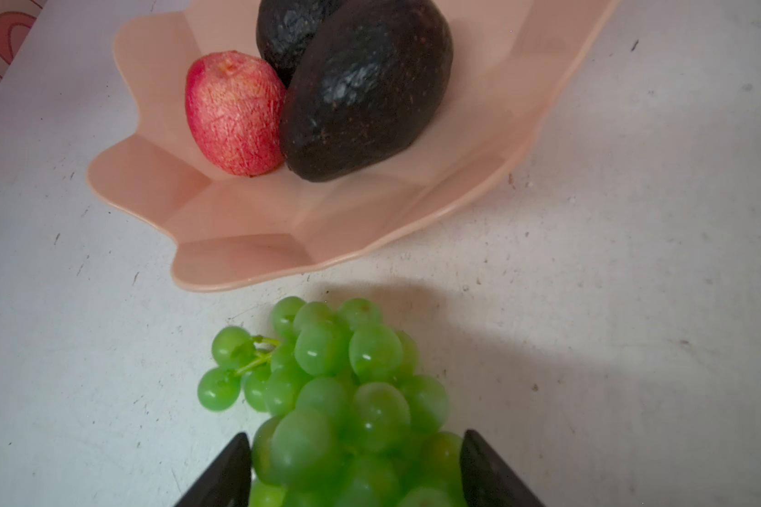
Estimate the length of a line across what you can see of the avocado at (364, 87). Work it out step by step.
Real span ≈ 6.3 cm
Edge pixels: (304, 52), (427, 124)
Apparent span = sqrt((427 - 304)^2 + (124 - 52)^2) = 143 px
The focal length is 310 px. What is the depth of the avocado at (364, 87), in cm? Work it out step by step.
Depth = focal length * real span / apparent span = 310 * 6.3 / 143 = 13.7 cm
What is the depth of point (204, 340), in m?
0.184
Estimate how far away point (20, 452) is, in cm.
21.1
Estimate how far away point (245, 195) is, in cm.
17.5
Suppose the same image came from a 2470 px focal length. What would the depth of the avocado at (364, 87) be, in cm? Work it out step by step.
Depth = focal length * real span / apparent span = 2470 * 6.3 / 143 = 108.8 cm
